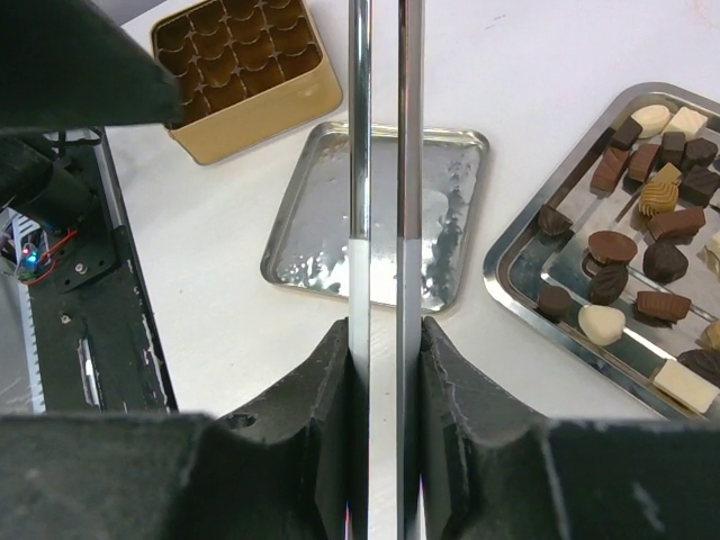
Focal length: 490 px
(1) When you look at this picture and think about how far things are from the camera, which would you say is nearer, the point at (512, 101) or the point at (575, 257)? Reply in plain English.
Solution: The point at (575, 257), I think.
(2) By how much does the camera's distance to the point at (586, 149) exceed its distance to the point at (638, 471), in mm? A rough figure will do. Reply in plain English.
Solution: It's 384 millimetres farther away.
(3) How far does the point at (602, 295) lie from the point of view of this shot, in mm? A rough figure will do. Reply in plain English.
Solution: 358 millimetres.
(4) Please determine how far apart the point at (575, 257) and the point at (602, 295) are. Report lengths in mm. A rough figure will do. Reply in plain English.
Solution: Estimated: 44 millimetres.
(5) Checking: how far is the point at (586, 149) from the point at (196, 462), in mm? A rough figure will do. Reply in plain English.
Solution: 452 millimetres
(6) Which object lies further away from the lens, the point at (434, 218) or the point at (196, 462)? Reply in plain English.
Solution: Farther: the point at (434, 218)
